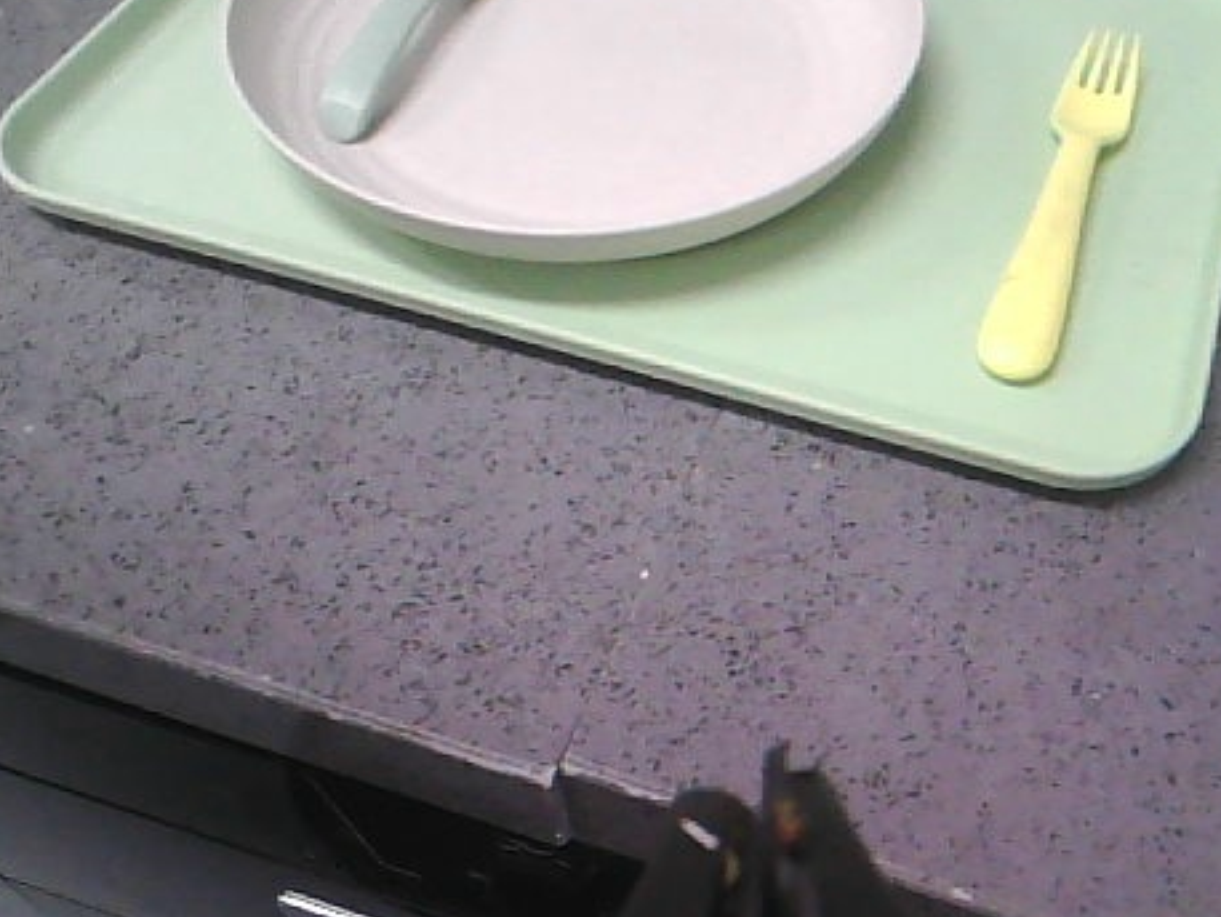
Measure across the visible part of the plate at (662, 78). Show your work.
Actual size ≈ 20.6 cm
Edges: (238, 89), (905, 89)
Apparent size = 905 − 238 = 667 px
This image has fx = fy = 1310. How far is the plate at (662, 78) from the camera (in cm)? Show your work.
Depth = focal length × actual size / apparent size = 1310 × 20.6 / 667 = 40.5 cm
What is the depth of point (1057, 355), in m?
0.38
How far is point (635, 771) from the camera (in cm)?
30.7
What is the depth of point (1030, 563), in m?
0.34
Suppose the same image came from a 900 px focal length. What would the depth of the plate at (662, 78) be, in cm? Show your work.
Depth = focal length × actual size / apparent size = 900 × 20.6 / 667 = 27.8 cm
